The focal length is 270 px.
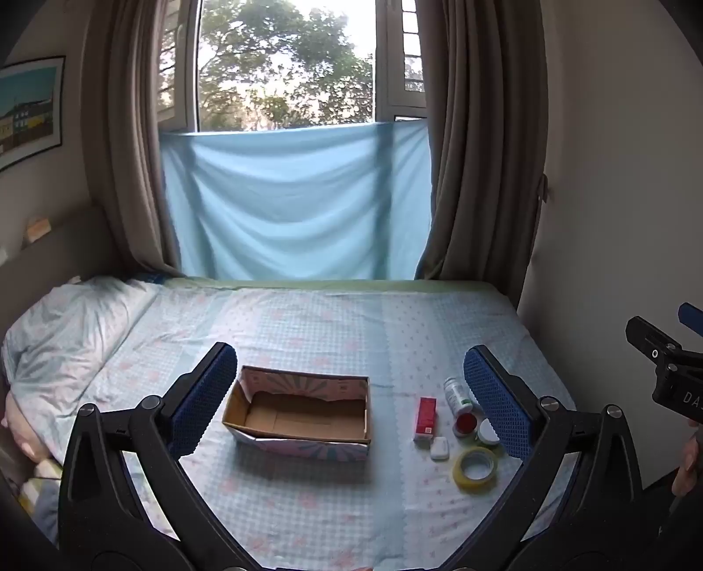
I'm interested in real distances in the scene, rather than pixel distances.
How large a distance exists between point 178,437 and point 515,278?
4.006ft

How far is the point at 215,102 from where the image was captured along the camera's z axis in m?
0.95

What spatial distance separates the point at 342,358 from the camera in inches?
29.51

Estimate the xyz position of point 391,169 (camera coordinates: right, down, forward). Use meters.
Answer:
(0.171, -0.420, 1.078)

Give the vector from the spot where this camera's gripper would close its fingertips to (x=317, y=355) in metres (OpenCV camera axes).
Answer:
(-0.098, 0.216, 0.623)

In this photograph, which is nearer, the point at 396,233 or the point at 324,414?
the point at 324,414

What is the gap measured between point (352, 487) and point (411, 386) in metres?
0.31

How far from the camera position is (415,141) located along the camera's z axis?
1.01 metres

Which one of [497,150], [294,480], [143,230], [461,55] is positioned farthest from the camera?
[143,230]

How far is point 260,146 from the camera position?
1.03 meters

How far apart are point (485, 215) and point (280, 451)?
1.02 metres

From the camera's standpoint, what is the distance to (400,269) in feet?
4.30

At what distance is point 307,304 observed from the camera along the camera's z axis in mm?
958

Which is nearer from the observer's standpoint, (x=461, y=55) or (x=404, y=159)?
(x=461, y=55)

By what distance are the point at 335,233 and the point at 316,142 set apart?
0.42 m

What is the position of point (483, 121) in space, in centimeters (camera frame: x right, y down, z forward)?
(46.2, -51.3, 75.9)

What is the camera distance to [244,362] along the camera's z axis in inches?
28.36

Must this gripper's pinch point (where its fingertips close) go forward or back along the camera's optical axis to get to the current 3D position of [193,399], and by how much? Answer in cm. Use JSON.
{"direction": "back", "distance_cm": 5.6}

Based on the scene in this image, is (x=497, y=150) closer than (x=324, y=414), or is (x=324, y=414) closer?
(x=324, y=414)

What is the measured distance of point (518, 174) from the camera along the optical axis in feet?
2.83

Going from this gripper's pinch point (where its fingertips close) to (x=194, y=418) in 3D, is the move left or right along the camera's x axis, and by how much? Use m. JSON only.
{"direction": "left", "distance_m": 0.054}

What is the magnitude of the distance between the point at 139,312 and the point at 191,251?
519 millimetres

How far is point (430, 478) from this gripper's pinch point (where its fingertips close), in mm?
535

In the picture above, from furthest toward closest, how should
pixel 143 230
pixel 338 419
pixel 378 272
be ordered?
pixel 378 272
pixel 143 230
pixel 338 419

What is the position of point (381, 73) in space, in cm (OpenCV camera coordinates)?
(12.3, -80.1, 89.0)

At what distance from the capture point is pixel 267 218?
1.19 meters

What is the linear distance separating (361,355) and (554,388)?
0.60 m
